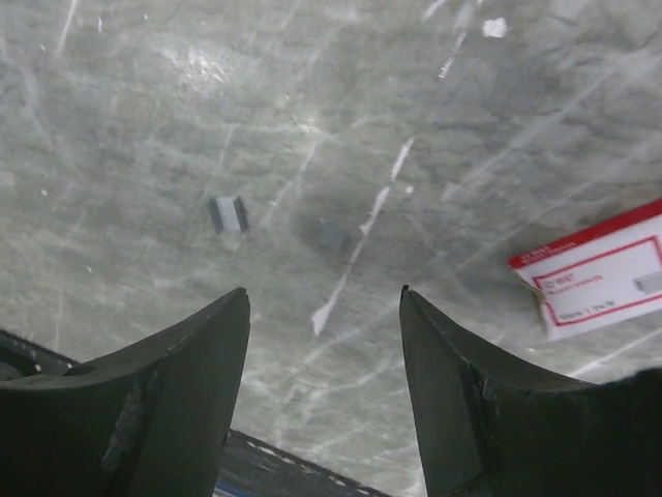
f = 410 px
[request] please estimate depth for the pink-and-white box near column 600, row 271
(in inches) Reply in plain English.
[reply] The depth of the pink-and-white box near column 600, row 271 is 5.9 in.
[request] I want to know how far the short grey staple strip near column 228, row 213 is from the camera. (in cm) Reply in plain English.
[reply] The short grey staple strip near column 228, row 213 appears at a camera distance of 18.1 cm.
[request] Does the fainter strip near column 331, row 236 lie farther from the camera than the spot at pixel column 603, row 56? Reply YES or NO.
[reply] YES
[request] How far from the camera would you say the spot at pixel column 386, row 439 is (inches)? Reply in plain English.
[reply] The camera is separated from the spot at pixel column 386, row 439 by 9.3 in.
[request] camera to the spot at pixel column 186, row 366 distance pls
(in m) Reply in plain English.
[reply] The depth of the spot at pixel column 186, row 366 is 0.088 m.
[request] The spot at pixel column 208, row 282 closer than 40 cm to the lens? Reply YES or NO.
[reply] YES
